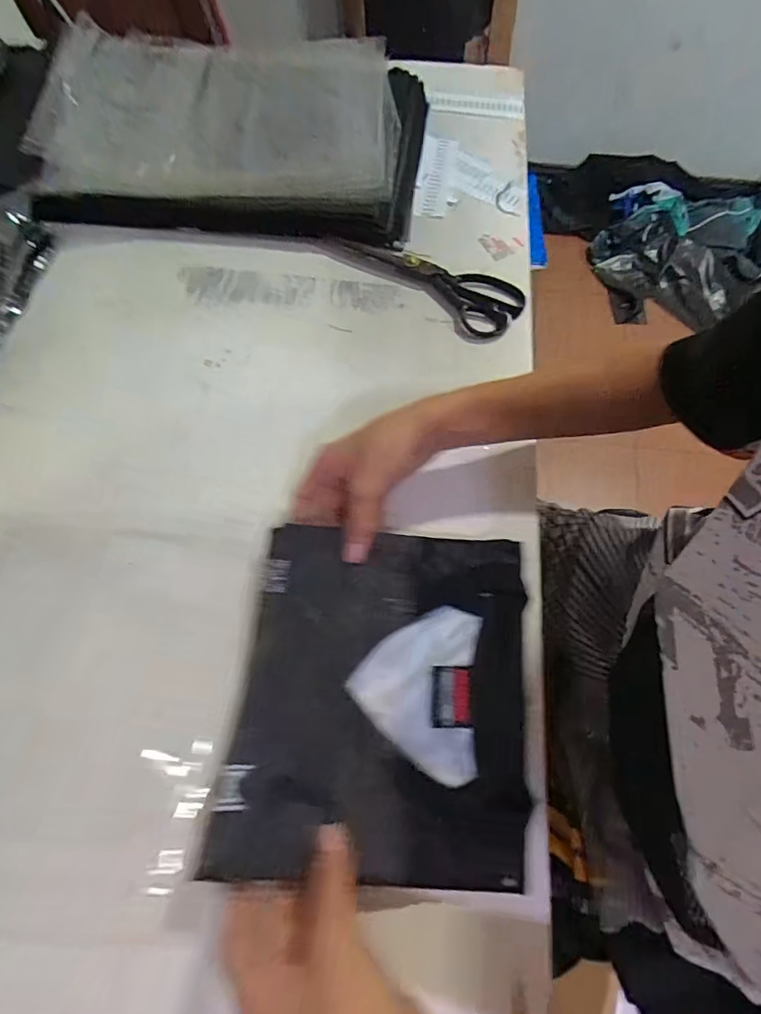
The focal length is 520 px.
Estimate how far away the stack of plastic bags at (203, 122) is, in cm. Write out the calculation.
Edge pixels: (28, 125), (421, 152)
True span ~ 48.3 cm
Span in pixels = sqrt((421 - 28)**2 + (152 - 125)**2) = 394 px
Depth = focal length * true span / span in pixels = 520 * 48.3 / 394 = 63.7 cm
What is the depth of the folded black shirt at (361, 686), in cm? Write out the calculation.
Edge pixels: (382, 534), (380, 889)
True span ~ 25.8 cm
Span in pixels = sqrt((382 - 380)**2 + (889 - 534)**2) = 355 px
Depth = focal length * true span / span in pixels = 520 * 25.8 / 355 = 37.8 cm
